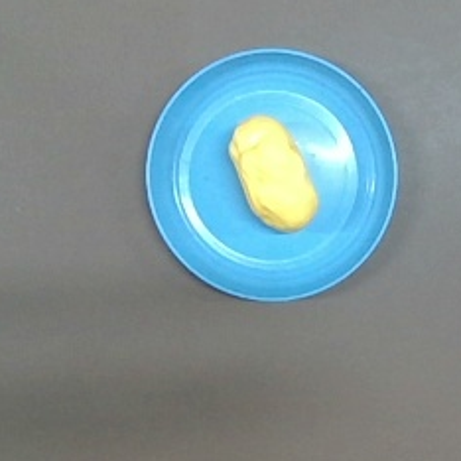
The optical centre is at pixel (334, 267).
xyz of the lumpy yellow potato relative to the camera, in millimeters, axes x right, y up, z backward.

[-51, 83, -566]

